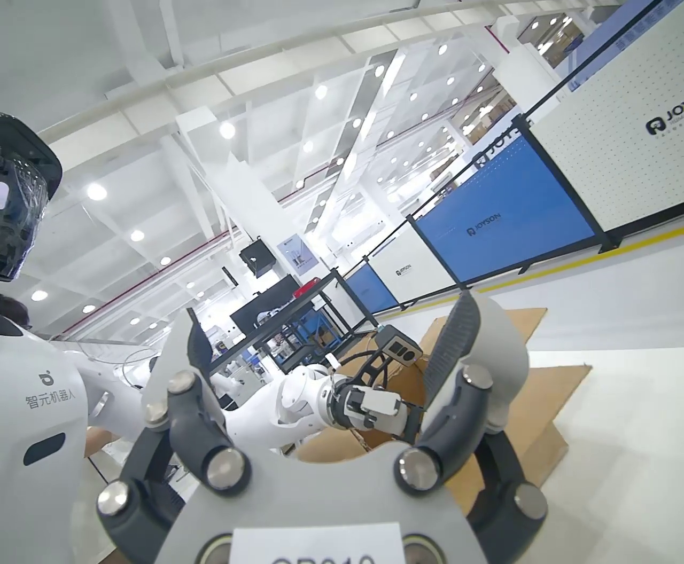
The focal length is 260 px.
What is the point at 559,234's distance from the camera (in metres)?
2.020

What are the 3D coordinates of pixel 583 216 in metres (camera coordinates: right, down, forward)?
(1.875, -0.495, 1.813)

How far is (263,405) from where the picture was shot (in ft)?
1.453

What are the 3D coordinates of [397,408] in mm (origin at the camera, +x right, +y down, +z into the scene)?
(76, 155, 313)

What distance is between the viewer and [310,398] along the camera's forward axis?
39.1 cm

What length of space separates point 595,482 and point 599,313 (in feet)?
5.112

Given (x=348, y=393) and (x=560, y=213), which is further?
(x=560, y=213)

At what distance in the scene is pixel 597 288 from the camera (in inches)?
59.82

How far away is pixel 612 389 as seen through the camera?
0.386 meters

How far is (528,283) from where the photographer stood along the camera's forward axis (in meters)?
2.182

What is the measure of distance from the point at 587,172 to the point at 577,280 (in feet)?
2.486

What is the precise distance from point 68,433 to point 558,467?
27.02 inches

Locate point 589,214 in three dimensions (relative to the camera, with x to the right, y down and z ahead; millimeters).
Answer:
(1891, -499, 1778)

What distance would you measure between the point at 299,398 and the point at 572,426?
0.442m

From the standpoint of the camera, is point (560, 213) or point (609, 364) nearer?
point (609, 364)

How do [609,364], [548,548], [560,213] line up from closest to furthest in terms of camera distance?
[548,548], [609,364], [560,213]

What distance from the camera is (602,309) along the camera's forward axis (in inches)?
53.44

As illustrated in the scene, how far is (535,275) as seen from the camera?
223.1 centimetres

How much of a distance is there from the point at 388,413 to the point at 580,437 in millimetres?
330

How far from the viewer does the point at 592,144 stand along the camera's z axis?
153.6 cm

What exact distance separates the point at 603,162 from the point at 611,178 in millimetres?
123

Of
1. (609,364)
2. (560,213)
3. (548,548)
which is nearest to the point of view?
(548,548)
